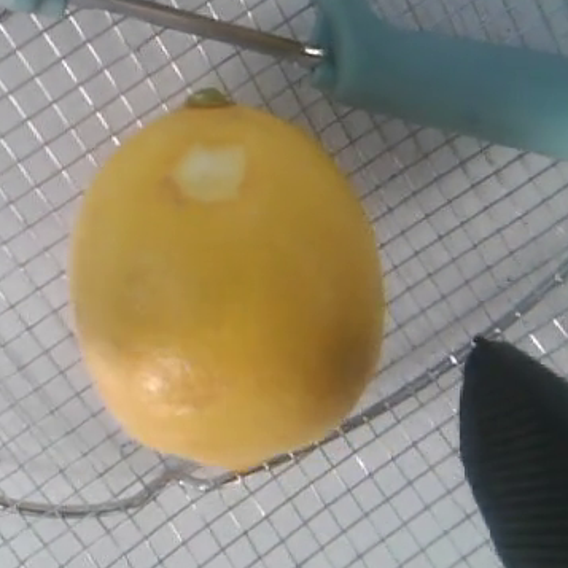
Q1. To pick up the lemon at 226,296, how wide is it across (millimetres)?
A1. approximately 53 mm

